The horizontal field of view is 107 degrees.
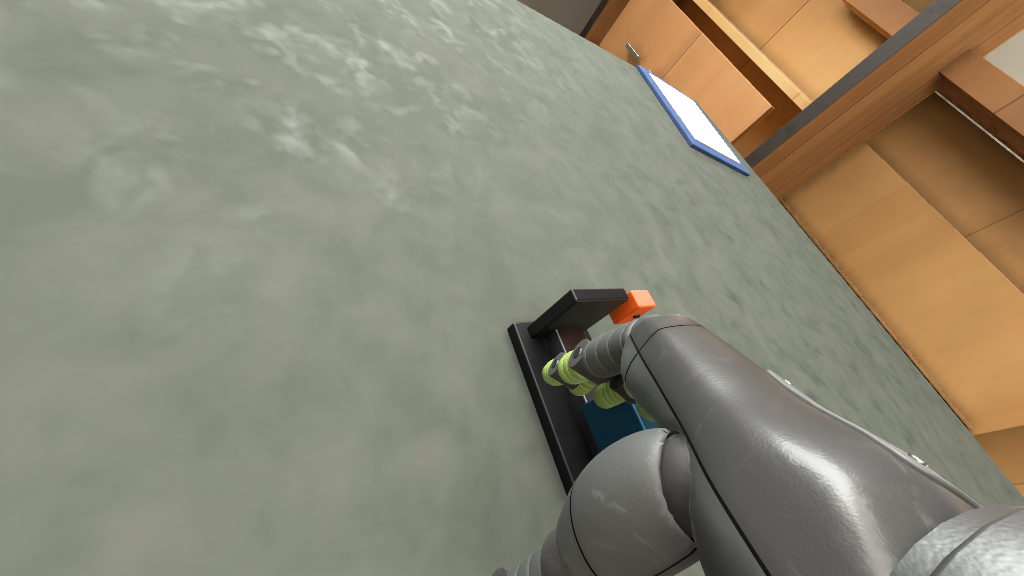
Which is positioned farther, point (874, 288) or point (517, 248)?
point (874, 288)

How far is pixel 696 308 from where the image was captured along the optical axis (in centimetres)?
50.1

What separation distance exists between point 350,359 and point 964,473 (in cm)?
105.9

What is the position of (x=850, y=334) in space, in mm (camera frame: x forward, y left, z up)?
(786, -697, -96)

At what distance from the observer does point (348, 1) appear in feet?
1.54

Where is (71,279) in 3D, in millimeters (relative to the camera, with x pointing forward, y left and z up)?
(186, 214, 4)

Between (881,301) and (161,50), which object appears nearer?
(161,50)

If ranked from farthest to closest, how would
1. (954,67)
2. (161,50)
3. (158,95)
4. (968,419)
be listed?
(968,419), (954,67), (161,50), (158,95)

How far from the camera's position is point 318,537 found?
0.18 m

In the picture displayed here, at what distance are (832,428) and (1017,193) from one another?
2134 mm

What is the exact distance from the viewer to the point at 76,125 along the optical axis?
225 mm

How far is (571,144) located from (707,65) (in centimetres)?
139.6

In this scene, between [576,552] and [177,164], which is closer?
[576,552]

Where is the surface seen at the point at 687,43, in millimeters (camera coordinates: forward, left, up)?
(1629, -749, 1044)

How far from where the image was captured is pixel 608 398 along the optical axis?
0.698ft

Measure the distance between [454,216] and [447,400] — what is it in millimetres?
174

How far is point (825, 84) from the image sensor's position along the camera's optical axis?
157.8 centimetres

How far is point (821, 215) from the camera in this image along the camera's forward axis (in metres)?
1.64

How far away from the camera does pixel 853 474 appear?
6.0 cm

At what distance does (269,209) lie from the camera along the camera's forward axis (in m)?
0.26

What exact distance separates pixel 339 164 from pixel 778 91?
2085 millimetres

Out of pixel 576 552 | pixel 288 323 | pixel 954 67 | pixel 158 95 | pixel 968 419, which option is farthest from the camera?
pixel 968 419

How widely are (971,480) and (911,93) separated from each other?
52.73 inches
